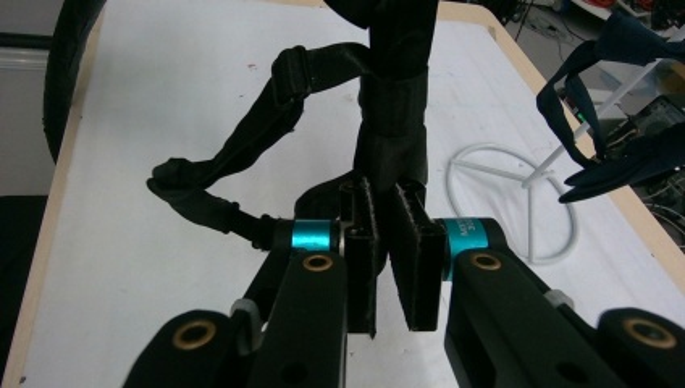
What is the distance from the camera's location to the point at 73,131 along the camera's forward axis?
11.03 inches

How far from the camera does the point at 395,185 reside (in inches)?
4.52

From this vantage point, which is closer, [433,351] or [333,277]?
[333,277]

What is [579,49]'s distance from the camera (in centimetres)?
17.2

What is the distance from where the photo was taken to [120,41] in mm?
350

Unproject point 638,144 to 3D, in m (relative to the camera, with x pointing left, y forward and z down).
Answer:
(-0.152, 0.178, -0.025)

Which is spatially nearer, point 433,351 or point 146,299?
point 146,299

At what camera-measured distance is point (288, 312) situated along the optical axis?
0.055 m

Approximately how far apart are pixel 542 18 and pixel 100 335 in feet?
9.202

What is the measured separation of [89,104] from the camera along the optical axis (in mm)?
298

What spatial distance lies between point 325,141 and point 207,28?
200 mm

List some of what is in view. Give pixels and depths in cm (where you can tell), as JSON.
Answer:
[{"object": "fabric", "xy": [393, 104], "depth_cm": 10.2}, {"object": "looped strap", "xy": [243, 152]}]

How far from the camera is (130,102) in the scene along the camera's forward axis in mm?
309

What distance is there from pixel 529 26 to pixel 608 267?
7.653 feet

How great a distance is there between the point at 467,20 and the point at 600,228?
379mm

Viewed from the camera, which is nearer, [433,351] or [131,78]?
[433,351]

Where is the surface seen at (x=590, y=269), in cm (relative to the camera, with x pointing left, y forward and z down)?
(-22.4, 31.6, 6.9)

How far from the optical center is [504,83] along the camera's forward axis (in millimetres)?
461
